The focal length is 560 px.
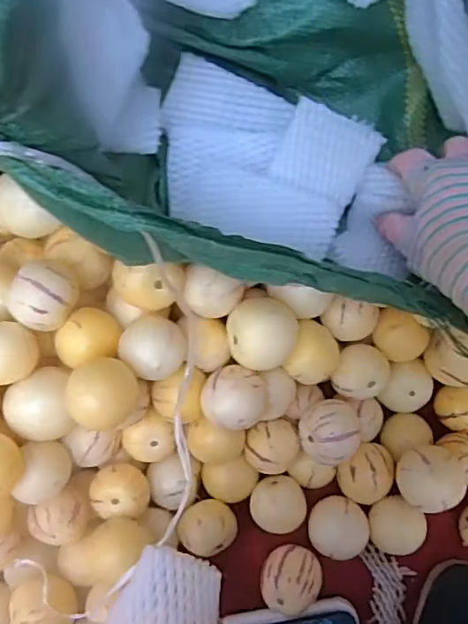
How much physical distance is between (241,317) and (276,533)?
0.695 ft

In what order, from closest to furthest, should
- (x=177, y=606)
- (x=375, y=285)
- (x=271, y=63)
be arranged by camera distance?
(x=177, y=606), (x=375, y=285), (x=271, y=63)

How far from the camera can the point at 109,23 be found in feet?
0.996

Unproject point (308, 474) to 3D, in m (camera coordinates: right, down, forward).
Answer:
(0.071, 0.155, 0.524)

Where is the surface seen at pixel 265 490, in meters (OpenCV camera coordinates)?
(0.029, 0.168, 0.517)

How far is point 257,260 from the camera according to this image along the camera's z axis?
0.341 metres

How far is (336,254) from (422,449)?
0.201 m

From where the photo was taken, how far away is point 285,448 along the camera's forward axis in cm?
50.0

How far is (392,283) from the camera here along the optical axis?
0.371 meters

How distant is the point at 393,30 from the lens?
0.433m

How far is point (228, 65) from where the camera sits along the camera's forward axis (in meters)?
0.428

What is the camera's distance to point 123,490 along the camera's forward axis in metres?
0.483

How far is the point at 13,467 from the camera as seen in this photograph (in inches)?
17.07

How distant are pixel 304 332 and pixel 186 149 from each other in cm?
18.6

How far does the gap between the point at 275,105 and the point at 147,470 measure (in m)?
0.338

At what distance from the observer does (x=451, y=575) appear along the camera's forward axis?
49.8cm

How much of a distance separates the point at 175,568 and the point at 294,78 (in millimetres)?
367

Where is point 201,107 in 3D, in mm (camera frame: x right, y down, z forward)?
(-23, -146, 416)

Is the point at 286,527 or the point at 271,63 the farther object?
the point at 286,527

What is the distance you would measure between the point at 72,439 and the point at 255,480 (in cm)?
17.3

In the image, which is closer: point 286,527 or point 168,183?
point 168,183

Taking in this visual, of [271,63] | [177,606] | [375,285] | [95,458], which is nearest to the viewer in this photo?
[177,606]

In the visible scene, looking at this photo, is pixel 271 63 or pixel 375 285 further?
pixel 271 63
